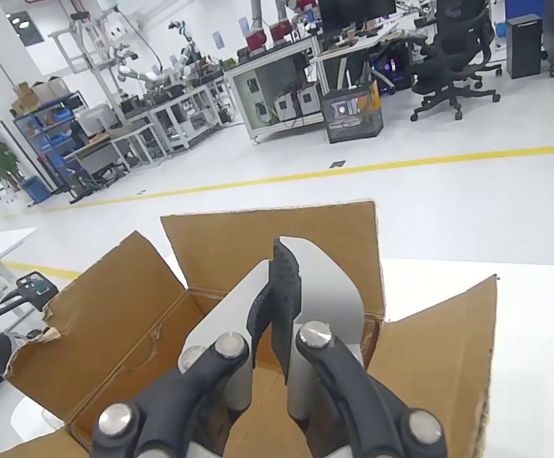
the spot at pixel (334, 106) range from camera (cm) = 304.8
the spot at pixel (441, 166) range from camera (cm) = 209.9
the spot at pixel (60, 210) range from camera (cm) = 470.0
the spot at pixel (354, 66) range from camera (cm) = 318.4
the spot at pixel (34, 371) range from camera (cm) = 32.4
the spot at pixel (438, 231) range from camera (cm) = 158.1
